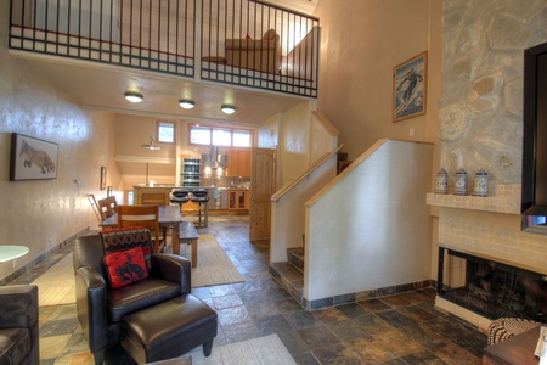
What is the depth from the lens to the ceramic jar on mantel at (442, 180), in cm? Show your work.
Edge pixels: (442, 167), (441, 193)
Actual span across the view ≈ 26.6 cm
Span in the image = √((442 − 441)² + (193 − 167)²) = 26 px
Focal length ≈ 260 px
Depth = focal length × actual span / span in the image = 260 × 26.6 / 26 = 266.0 cm
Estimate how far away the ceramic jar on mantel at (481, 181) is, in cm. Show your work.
Edge pixels: (482, 169), (480, 196)
Actual span across the view ≈ 23.9 cm
Span in the image = √((482 − 480)² + (196 − 169)²) = 27 px
Depth = focal length × actual span / span in the image = 260 × 23.9 / 27 = 230.1 cm
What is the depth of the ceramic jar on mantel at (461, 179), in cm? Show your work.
Edge pixels: (460, 168), (460, 195)
Actual span across the view ≈ 25.5 cm
Span in the image = 195 − 168 = 27 px
Depth = focal length × actual span / span in the image = 260 × 25.5 / 27 = 245.6 cm
